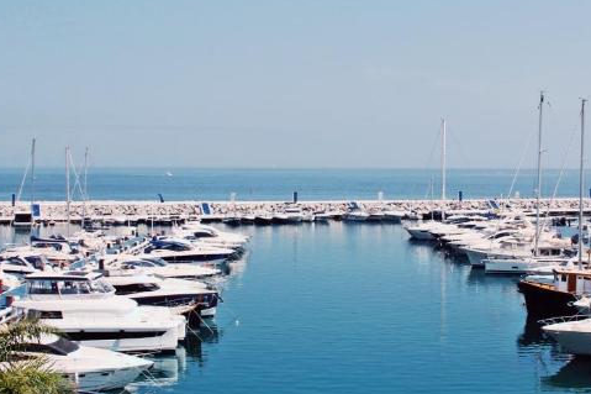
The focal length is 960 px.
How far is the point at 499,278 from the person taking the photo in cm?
6555

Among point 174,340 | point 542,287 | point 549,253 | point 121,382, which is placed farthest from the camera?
point 549,253

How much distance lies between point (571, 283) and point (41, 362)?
3742 centimetres

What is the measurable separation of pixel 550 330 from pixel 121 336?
57.8 feet

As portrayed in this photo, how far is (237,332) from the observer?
150 ft

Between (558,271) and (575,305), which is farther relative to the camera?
(558,271)

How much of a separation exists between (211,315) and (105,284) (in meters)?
5.41

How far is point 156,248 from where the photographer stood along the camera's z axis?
72459 millimetres

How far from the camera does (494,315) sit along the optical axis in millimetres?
50259

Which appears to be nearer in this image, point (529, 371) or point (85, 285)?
point (529, 371)

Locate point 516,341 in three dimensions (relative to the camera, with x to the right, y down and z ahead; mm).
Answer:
(10006, 6550, 43030)

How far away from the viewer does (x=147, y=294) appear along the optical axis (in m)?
47.6

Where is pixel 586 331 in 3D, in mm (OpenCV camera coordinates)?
(11731, 5437, 38042)

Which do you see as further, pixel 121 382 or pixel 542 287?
pixel 542 287

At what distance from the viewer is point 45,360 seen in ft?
56.5

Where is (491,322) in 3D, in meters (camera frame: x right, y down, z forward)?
(9.91, 6.36, 48.02)

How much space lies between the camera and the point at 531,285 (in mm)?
48688

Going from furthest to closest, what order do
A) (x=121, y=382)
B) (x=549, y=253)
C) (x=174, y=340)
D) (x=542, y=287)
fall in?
(x=549, y=253)
(x=542, y=287)
(x=174, y=340)
(x=121, y=382)

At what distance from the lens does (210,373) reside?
123 feet

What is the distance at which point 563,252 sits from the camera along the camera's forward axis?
68.0 m

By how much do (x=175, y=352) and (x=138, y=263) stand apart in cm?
2079

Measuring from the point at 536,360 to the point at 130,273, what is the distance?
83.5ft

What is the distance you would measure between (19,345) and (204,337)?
2911 centimetres
